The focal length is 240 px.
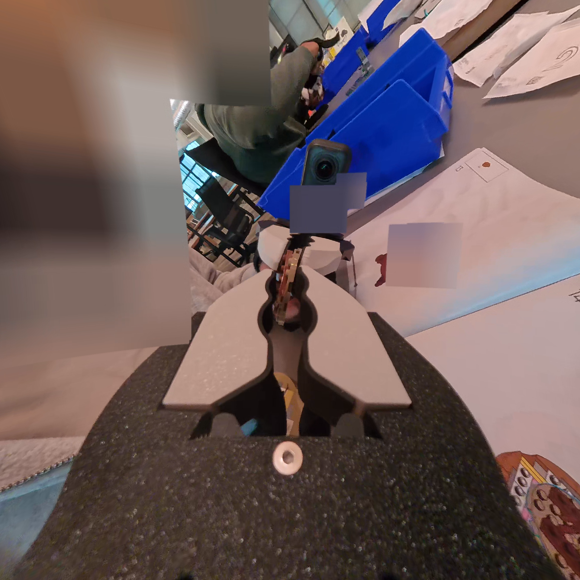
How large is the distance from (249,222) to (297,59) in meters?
2.128

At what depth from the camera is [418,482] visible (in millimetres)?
46

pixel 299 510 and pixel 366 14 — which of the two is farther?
pixel 366 14

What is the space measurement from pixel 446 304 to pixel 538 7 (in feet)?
1.644

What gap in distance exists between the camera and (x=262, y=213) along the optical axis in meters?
4.210

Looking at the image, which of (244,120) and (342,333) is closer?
(342,333)

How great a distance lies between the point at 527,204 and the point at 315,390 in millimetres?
227

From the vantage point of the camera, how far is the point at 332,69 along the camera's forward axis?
1142mm

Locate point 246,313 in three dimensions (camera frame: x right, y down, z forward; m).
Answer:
(-0.017, 0.009, 0.093)

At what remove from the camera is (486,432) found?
13.1cm

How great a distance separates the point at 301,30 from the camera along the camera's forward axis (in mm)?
4921

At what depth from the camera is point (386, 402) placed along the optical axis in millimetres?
64

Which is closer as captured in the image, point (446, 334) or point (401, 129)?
point (446, 334)

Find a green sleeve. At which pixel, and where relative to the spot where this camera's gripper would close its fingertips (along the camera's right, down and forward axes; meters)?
[251,125], offset (-0.126, -0.530, 0.658)

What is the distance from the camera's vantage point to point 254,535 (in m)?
0.040

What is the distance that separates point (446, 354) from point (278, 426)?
0.403 feet

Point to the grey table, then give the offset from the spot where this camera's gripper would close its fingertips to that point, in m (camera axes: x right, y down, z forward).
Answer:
[517, 125], offset (0.230, -0.154, 0.100)

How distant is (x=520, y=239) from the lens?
0.166 m

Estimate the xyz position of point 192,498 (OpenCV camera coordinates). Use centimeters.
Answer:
(-1.8, 3.8, 4.4)
